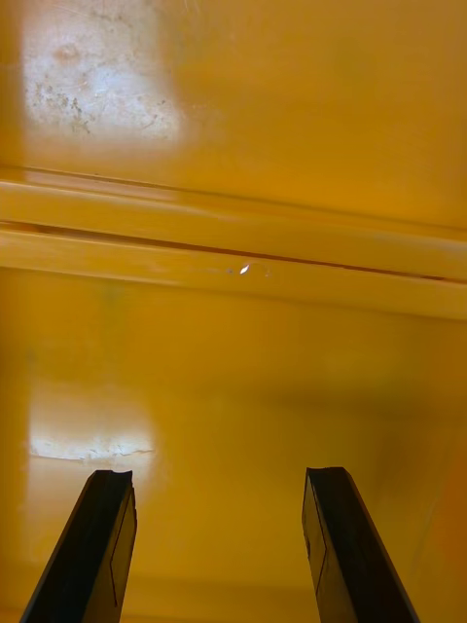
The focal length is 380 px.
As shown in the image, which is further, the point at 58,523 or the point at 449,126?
the point at 58,523

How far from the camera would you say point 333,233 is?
0.475ft

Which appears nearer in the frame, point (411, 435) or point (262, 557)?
point (411, 435)

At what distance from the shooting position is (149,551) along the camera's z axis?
10.42 inches

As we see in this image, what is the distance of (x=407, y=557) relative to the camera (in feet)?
0.88

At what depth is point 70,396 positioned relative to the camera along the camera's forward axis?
233 millimetres

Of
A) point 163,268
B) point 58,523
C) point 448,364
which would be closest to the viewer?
point 163,268

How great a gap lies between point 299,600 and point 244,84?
341 millimetres

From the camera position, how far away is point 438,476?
0.820ft

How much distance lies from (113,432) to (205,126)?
0.19 meters

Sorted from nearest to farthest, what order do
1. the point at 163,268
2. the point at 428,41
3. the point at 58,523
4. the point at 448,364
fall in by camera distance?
the point at 163,268
the point at 428,41
the point at 448,364
the point at 58,523

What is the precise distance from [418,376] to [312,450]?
0.08m

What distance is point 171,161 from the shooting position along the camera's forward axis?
0.20 m

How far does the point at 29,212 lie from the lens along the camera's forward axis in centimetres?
14.4

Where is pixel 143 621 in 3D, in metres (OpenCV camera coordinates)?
(-0.060, 0.238, 0.282)

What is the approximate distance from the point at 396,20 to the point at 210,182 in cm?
11.7

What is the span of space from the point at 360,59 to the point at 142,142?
4.55 inches

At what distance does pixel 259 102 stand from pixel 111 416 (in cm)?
19.7

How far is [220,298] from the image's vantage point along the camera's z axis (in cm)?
21.8

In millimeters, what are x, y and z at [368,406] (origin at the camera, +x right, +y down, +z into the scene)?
(89, 65, 236)

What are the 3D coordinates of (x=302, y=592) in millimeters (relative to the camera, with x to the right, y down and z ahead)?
(57, 211, 275)

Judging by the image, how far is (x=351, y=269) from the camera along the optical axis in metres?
0.15

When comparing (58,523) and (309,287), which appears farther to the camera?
(58,523)
